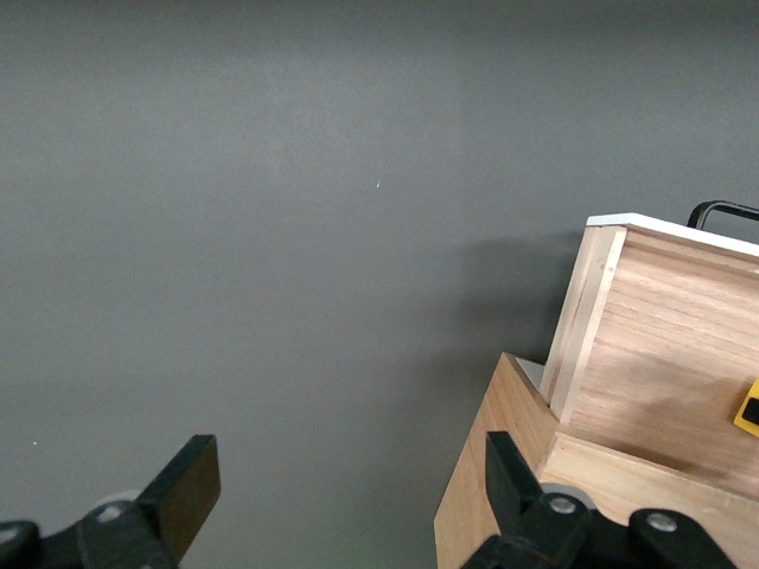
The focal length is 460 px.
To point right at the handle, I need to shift 28.3 centimeters right and 10.2 centimeters up.
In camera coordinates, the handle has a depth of 39.7 centimeters.
